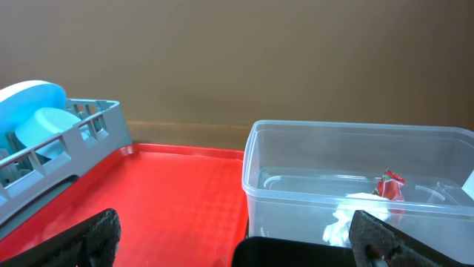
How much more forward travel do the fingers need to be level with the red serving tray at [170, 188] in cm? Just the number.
25.7
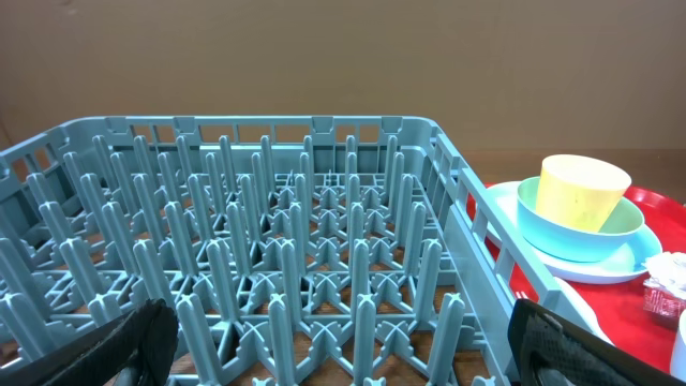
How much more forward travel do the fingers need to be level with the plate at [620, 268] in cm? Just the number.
20.6
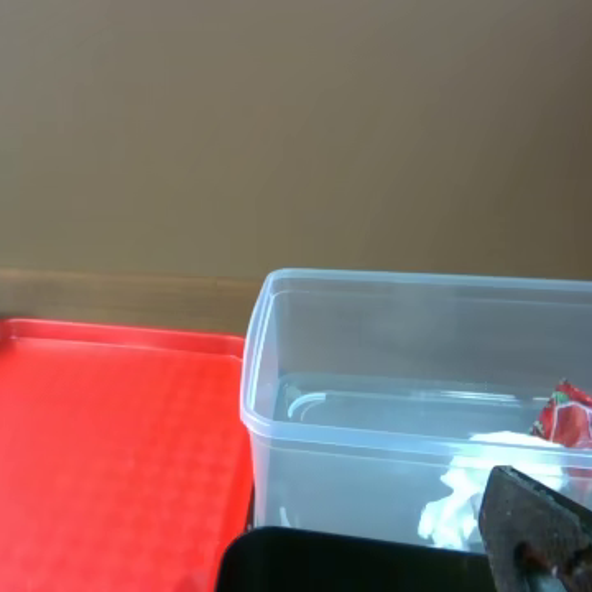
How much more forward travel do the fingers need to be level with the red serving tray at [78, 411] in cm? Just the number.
26.5
